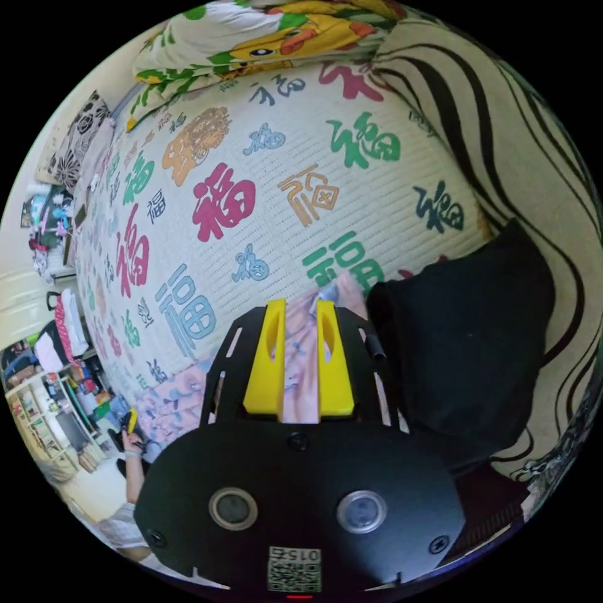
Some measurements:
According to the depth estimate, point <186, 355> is 27.6 cm from the camera.
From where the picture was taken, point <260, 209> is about 20.5 cm away.
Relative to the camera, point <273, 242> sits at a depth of 21.1 cm.
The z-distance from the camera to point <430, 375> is 10.1 cm.
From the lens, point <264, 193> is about 20.0 cm away.
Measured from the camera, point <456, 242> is 16.8 cm away.
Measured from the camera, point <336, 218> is 19.3 cm away.
